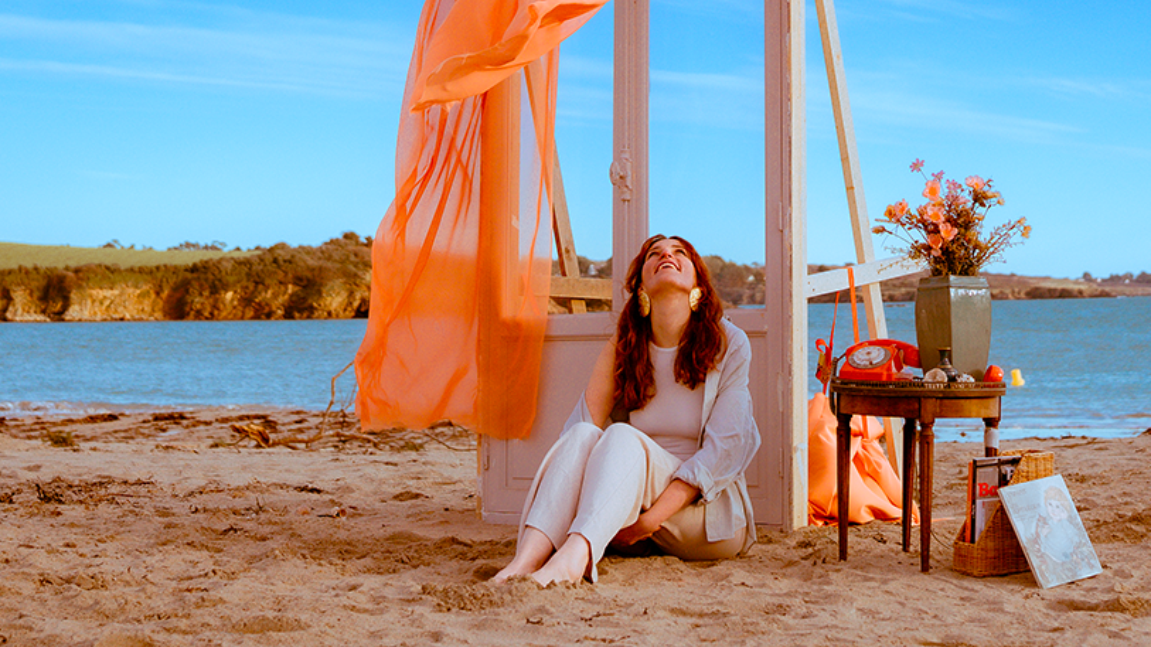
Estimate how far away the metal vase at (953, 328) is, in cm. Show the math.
Opposite edges: (978, 276), (978, 381)
True span parallel to the image plane ≈ 29.9 cm
Apparent span = 381 - 276 = 105 px
Focal length ≈ 1150 px
Distance from the camera = focal length × true span / apparent span = 1150 × 29.9 / 105 = 327.5 cm
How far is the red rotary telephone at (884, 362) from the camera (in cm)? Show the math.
Opposite edges: (838, 365), (921, 367)
True span parallel to the image plane ≈ 23.7 cm
Apparent span = √((921 - 838)² + (367 - 365)²) = 83 px
Distance from the camera = focal length × true span / apparent span = 1150 × 23.7 / 83 = 328.4 cm
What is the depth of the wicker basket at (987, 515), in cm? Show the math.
Opposite edges: (1015, 450), (989, 576)
True span parallel to the image plane ≈ 34.9 cm
Apparent span = √((1015 - 989)² + (576 - 450)²) = 129 px
Distance from the camera = focal length × true span / apparent span = 1150 × 34.9 / 129 = 311.1 cm
